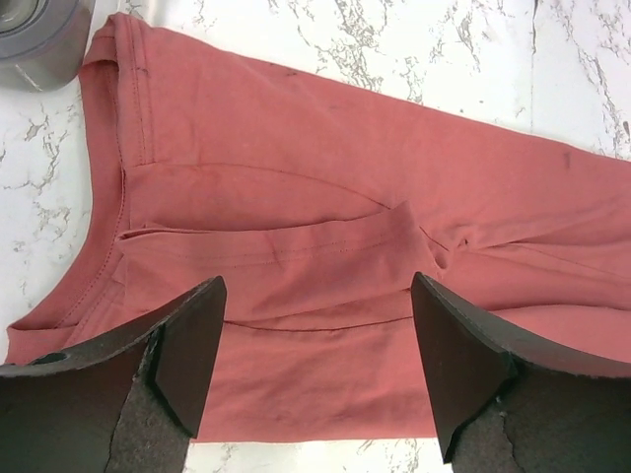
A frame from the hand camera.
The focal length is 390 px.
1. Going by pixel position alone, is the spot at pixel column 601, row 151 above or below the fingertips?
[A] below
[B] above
B
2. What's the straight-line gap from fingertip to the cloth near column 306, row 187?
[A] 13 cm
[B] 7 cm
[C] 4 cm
A
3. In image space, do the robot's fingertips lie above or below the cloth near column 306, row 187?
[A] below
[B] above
A
